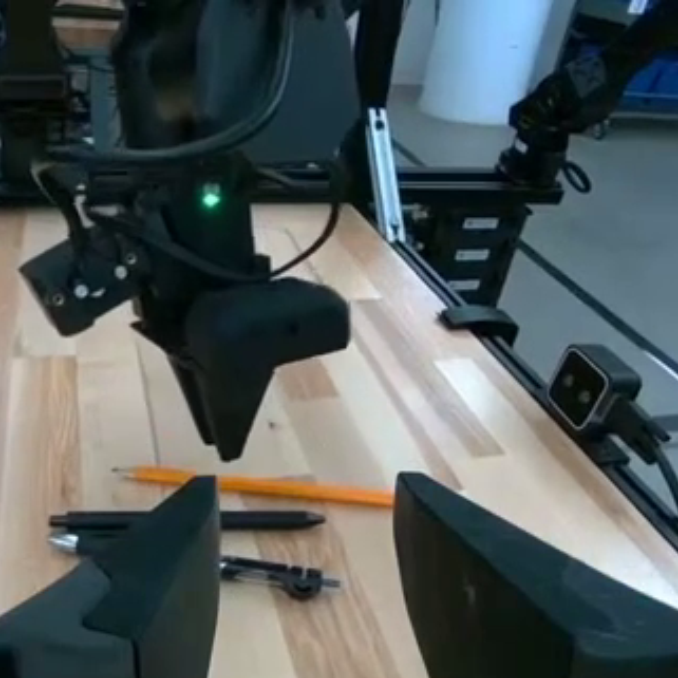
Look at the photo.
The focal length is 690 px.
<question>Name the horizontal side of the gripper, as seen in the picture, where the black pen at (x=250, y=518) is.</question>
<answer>left</answer>
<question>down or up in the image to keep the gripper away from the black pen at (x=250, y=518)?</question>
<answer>up</answer>
